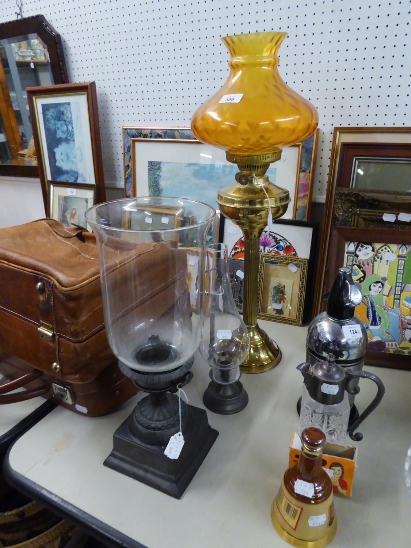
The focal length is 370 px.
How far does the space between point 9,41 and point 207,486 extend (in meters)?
1.53

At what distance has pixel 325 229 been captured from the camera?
98 centimetres

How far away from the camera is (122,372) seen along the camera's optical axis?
71cm

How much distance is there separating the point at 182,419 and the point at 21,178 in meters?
1.32

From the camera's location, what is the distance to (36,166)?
1.47m

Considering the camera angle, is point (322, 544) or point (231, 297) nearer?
point (322, 544)

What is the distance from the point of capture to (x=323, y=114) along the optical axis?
3.13ft

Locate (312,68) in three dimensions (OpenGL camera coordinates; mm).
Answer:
(268, 511, -925)

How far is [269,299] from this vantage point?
1.09 m

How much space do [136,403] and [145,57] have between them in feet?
3.22

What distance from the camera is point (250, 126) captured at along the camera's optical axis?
0.66m

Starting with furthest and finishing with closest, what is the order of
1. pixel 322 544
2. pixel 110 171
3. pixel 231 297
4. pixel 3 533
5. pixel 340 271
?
pixel 110 171 → pixel 3 533 → pixel 231 297 → pixel 340 271 → pixel 322 544

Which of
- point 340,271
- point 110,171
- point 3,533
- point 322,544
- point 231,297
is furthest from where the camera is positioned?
point 110,171

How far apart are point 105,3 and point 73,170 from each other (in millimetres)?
515

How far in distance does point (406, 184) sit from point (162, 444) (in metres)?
0.79

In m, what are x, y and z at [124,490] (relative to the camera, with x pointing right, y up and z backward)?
(-0.14, -0.37, -0.63)

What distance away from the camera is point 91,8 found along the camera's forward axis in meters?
1.14

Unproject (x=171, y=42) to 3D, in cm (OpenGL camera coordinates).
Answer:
(-10, 66, -106)

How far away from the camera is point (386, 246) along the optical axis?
33.6 inches

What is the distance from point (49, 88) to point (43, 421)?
1.05 metres

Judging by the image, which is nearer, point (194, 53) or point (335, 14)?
point (335, 14)

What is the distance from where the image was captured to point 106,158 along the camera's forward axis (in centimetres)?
132

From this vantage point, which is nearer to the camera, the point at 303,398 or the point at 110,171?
the point at 303,398
